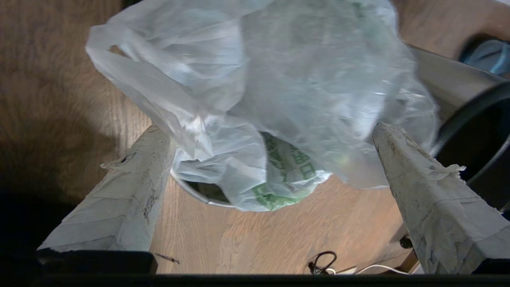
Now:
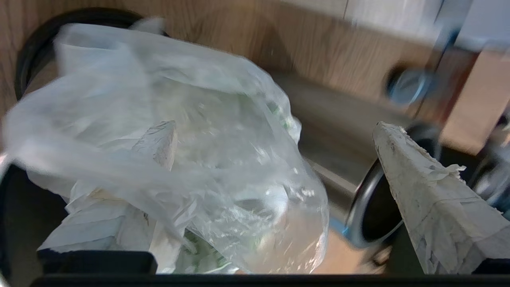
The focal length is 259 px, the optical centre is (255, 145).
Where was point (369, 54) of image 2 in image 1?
[448, 19]
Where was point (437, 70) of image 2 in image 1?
out of view
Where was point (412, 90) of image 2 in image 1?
[488, 65]
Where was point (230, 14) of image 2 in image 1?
out of view
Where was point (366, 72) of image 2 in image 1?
[440, 38]
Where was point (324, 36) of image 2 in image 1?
out of view
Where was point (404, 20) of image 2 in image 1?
out of view
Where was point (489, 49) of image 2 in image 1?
out of view
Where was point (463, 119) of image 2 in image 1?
out of view
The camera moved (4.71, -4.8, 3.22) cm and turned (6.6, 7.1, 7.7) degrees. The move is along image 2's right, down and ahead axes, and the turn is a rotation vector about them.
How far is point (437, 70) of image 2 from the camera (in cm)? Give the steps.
In image 1: out of view, so can't triangulate
Estimated depth ≈ 88.3 cm
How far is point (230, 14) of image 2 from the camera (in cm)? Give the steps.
In image 1: out of view, so can't triangulate
Estimated depth ≈ 46.5 cm
